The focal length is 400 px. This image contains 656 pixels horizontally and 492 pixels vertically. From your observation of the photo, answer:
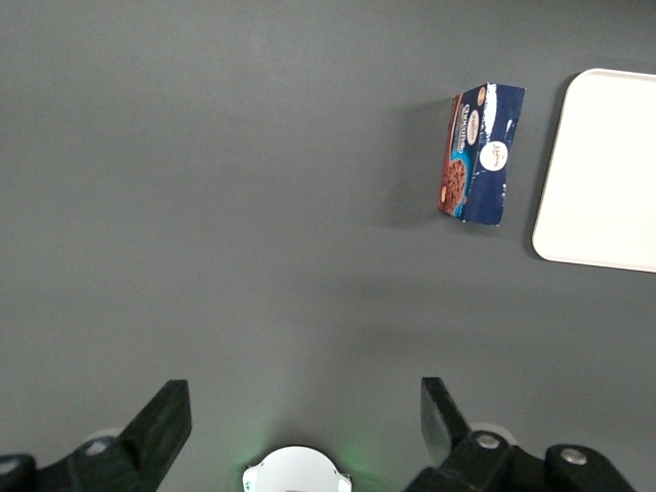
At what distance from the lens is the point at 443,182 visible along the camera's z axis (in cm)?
53.2

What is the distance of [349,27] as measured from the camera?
484 mm

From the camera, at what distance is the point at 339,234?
56.8cm

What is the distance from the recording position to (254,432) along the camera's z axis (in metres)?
0.677

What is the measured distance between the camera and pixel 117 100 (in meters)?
0.511

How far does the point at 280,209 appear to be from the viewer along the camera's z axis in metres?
0.558

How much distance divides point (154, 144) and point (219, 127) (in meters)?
0.092

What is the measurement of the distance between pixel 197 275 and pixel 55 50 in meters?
0.334

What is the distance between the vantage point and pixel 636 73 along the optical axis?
49.5 centimetres

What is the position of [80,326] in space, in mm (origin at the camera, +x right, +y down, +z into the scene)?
(-390, 117, 616)

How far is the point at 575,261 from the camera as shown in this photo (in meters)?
0.574

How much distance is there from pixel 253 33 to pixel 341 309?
0.391 metres

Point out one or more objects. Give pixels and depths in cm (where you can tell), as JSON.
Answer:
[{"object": "tray", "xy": [604, 174], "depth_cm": 53.8}, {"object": "navy cookie box", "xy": [481, 154]}]

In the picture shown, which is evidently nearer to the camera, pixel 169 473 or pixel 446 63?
pixel 446 63

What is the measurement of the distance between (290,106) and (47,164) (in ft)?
1.122

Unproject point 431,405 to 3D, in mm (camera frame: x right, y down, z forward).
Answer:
(33, 51, 130)
